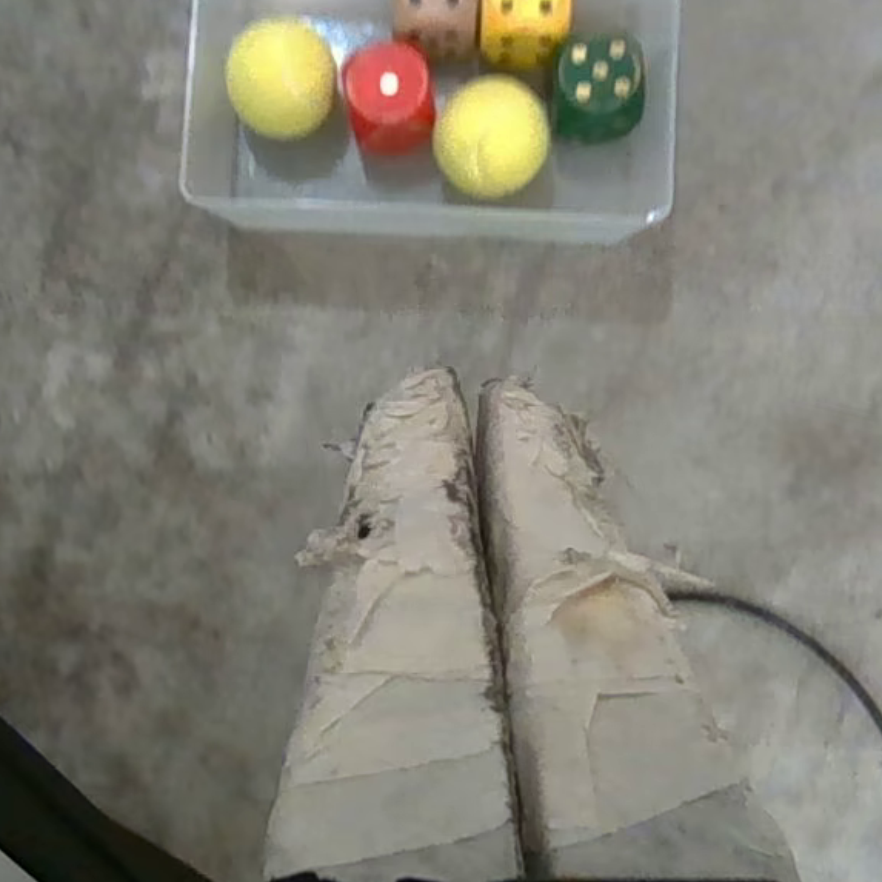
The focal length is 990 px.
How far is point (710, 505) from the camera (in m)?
0.59
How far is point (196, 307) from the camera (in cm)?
61.4
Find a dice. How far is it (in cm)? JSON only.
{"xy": [524, 5], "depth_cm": 55.8}
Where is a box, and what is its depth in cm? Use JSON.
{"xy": [431, 219], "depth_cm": 55.6}
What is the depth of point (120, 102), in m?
0.62
